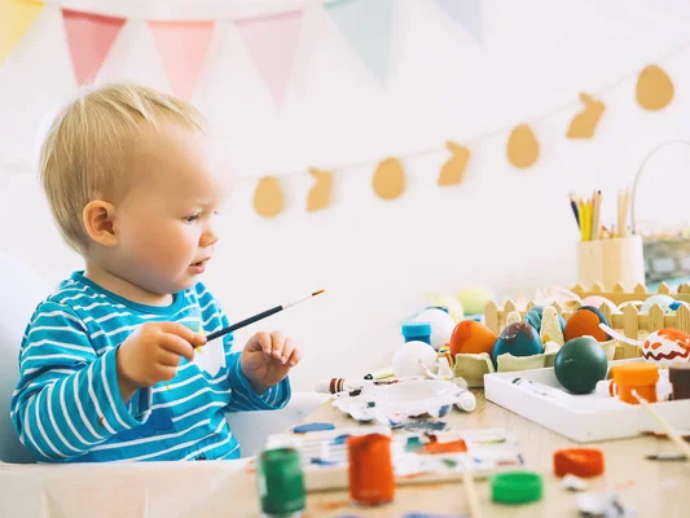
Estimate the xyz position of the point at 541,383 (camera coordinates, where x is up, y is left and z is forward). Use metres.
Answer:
(-0.13, -0.21, 0.72)

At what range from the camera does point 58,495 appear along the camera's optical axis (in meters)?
0.68

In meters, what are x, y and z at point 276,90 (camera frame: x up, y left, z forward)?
(0.52, 0.21, 2.10)

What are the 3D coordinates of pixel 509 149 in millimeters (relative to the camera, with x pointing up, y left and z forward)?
(300, -451, 1847)

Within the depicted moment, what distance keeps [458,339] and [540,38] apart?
1.22 metres

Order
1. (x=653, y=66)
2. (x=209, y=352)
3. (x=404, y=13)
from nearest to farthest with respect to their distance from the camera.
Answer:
(x=209, y=352) < (x=653, y=66) < (x=404, y=13)

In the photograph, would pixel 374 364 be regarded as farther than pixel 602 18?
Yes

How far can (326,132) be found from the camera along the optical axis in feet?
6.84

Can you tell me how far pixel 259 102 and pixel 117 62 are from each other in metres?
0.44

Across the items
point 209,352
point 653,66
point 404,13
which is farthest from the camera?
point 404,13

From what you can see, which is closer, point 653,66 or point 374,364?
point 653,66

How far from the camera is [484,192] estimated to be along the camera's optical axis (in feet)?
6.26

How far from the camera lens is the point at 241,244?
2185 millimetres

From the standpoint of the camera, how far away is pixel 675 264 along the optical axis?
1.50 meters

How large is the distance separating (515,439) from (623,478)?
0.10 meters

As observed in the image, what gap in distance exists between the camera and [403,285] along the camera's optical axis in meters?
2.02

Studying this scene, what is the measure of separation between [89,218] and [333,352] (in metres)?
1.32

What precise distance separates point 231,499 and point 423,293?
5.09ft

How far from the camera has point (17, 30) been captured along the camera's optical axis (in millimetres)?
1859

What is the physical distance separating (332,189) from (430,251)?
0.37 metres

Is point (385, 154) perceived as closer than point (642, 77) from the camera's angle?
No

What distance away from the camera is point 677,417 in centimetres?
54

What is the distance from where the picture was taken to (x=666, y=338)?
2.42 ft
